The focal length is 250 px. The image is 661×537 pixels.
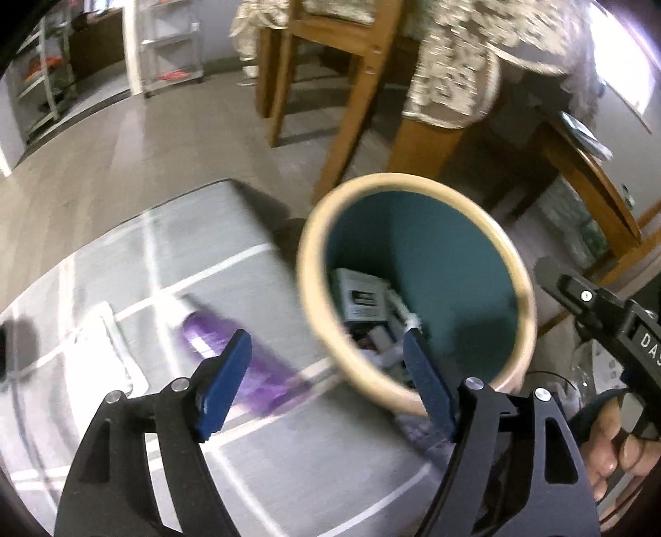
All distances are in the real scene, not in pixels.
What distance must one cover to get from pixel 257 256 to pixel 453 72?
0.319 m

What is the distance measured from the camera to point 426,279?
38.5cm

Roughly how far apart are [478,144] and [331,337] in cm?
34.5

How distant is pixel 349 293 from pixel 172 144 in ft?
2.537

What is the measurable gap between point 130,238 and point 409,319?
0.422 m

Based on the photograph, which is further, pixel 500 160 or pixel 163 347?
pixel 500 160

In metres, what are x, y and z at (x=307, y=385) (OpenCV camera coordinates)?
(-0.015, 0.086, 0.176)

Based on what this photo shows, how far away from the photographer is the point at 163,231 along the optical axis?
220mm

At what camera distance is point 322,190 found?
0.544 meters

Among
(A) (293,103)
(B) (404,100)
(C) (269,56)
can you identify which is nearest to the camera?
(C) (269,56)

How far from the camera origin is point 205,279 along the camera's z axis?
0.671 feet

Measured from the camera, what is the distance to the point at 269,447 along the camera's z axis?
148 millimetres

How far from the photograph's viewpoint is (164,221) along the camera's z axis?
0.740 ft

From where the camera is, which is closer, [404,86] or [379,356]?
[379,356]

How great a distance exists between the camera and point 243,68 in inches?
43.26

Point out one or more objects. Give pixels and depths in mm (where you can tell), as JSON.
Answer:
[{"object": "shiny purple plastic bottle", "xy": [269, 378], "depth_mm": 152}, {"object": "floor", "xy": [103, 165]}, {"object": "grey mat", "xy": [124, 256], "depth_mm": 198}]

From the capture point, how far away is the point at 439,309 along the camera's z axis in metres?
0.383

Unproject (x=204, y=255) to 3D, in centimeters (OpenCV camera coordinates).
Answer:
(-11.4, -1.4, 21.6)
